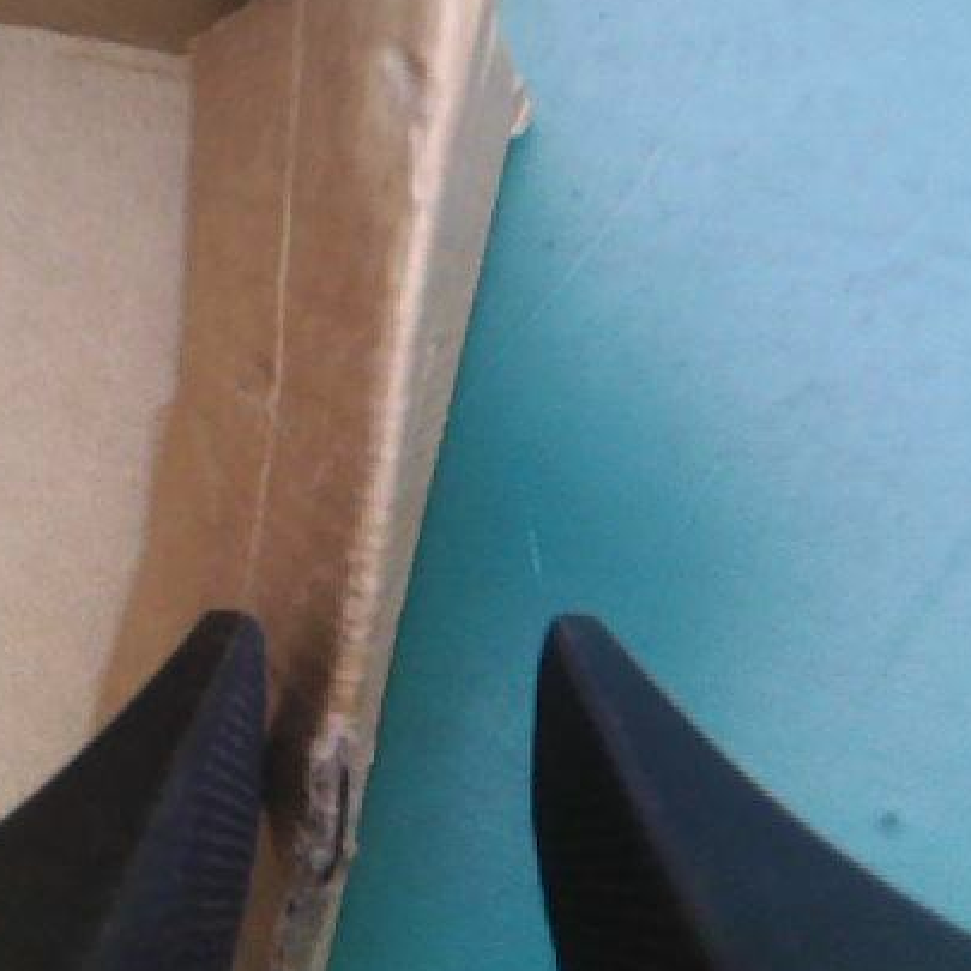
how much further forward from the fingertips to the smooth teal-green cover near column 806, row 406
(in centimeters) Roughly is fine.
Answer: The smooth teal-green cover near column 806, row 406: 9 cm.
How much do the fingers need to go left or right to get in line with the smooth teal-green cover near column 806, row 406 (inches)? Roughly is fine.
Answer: About 3 in right, I think.
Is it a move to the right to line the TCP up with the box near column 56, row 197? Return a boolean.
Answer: False
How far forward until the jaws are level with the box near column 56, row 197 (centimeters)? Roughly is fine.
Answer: Roughly 12 cm ahead of the tips.
